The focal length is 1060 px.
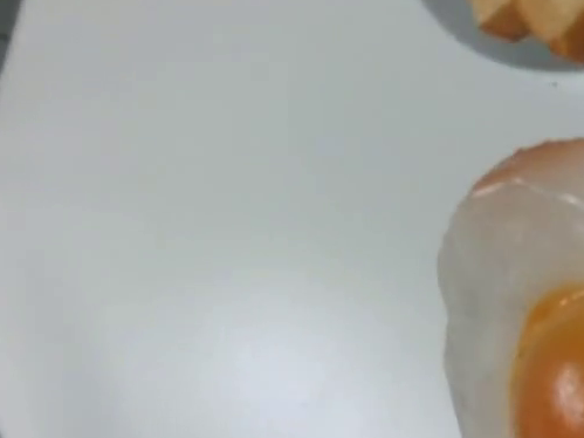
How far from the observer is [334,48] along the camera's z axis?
37.4 centimetres

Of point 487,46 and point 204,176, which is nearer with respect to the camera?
point 487,46

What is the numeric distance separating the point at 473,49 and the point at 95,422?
28.2 centimetres

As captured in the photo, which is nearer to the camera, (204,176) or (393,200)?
(393,200)

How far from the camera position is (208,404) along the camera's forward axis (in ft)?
1.376

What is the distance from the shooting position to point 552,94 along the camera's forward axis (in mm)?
288

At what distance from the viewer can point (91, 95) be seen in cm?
54.0

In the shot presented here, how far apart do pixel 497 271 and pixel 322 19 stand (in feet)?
0.808

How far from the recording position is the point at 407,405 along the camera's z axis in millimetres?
321

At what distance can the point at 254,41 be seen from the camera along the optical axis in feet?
1.373

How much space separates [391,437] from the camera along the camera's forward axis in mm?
325

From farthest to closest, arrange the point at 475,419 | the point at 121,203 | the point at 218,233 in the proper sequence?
the point at 121,203 → the point at 218,233 → the point at 475,419

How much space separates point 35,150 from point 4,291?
84mm

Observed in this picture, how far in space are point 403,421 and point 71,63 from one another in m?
0.315

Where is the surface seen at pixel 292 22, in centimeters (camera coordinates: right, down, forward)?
(0.0, -7.2, 39.9)

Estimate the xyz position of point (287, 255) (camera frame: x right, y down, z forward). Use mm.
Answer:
(-2, 13, 384)

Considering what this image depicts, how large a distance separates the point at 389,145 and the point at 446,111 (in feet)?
0.090

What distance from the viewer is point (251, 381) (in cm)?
39.6

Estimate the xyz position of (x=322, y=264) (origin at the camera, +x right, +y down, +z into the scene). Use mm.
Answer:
(10, 16, 367)

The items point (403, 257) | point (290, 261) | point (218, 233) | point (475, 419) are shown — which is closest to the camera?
point (475, 419)

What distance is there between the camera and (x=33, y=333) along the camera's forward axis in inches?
22.61

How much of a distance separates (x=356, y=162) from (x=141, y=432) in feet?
0.589
